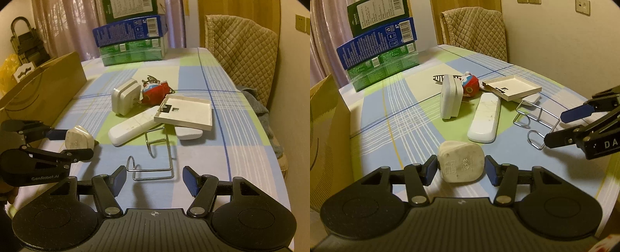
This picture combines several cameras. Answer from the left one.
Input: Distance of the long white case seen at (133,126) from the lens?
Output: about 0.241 m
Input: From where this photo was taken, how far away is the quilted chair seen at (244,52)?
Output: about 0.535 m
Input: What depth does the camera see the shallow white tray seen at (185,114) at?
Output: about 0.237 m
